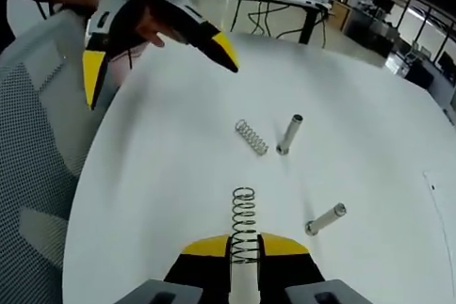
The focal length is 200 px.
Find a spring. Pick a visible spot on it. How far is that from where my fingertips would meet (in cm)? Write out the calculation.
Where the fingertips would meet: at (244, 241), depth ≈ 12.5 cm
Spring: at (253, 140), depth ≈ 24.4 cm
Ahead = object depth − fingertip depth = 24.4 − 12.5 = 11.9 cm
Right of the fingertips ≈ 1.5 cm
Down from the fingertips ≈ -7.3 cm
Distance = √(ahead² + right² + down²) = √(11.9² + 1.5² + (-7.3)²) = 14.0 cm
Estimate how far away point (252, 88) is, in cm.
32.3
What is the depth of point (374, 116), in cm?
35.1
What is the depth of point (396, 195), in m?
0.23
